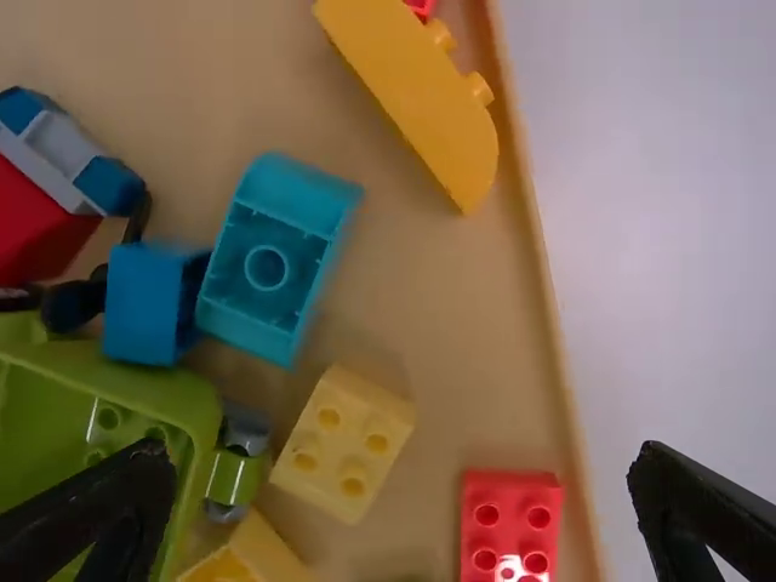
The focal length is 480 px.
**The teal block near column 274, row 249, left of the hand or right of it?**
Left.

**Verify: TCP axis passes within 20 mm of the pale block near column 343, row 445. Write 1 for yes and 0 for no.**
0

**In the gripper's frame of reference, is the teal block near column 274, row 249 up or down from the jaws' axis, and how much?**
Up: 2.5 cm.

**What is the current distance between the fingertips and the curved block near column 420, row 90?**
8.7 cm.

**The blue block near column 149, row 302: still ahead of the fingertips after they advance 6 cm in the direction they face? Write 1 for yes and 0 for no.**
0

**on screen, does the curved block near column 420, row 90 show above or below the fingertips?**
Above.

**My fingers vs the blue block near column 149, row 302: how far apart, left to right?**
Left: 6.9 cm.

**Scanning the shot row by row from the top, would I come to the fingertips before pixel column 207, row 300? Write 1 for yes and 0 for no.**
0.

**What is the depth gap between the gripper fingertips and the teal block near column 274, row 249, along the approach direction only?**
5.7 cm.

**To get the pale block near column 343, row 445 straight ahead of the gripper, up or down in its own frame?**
Down.

